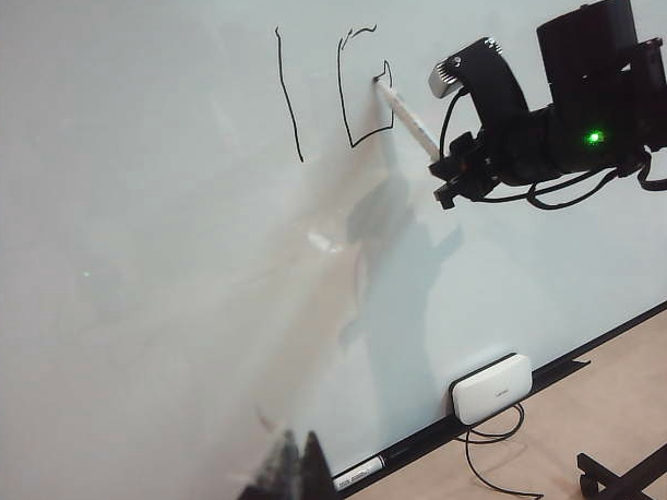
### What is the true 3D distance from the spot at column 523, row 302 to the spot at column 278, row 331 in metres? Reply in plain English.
In the real scene, the spot at column 523, row 302 and the spot at column 278, row 331 are separated by 0.367 m, point to point.

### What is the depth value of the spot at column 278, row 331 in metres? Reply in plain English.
Looking through the camera, the spot at column 278, row 331 is about 0.555 m away.

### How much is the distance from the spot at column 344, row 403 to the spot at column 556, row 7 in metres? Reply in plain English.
distance from the spot at column 344, row 403 to the spot at column 556, row 7 is roughly 0.561 m

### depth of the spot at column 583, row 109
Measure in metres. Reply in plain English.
The camera is separated from the spot at column 583, row 109 by 0.347 m.

